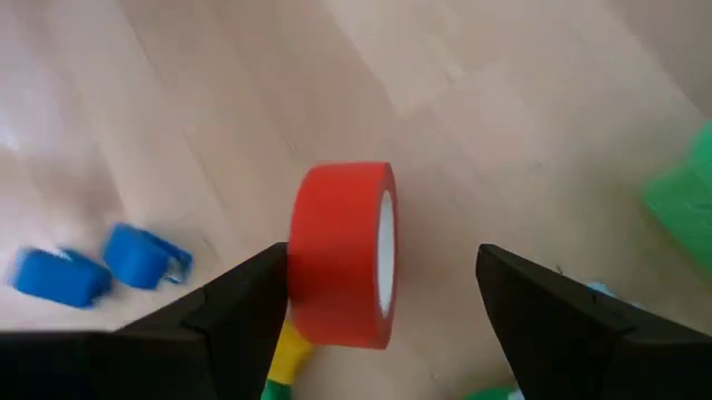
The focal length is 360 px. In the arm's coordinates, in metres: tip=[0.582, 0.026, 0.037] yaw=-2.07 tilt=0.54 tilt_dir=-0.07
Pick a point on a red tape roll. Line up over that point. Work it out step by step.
Red tape roll: pixel (342, 261)
Where the gripper would land: (389, 261)
Error right in the image ≈ -0.011 m
Error up in the image ≈ 0.001 m
Image right, in the arm's axes = (cos(yaw), sin(yaw)) = (cos(-2.07), sin(-2.07)) = (-0.479, -0.878)
Image up, in the arm's axes = (-sin(yaw), cos(yaw)) = (0.878, -0.479)
Move = error right · image right + error up · image up = -0.011 · (-0.479, -0.878) + 0.001 · (0.878, -0.479) = (0.006, 0.009) m
Goal = tip + move = (0.582, 0.026) + (0.006, 0.009) = (0.588, 0.035) m
Length of the move = √(0.006² + 0.009²) = 0.011 m
Lined up to begin with (within 0.02 m)? 0.011 < 0.02, so yes
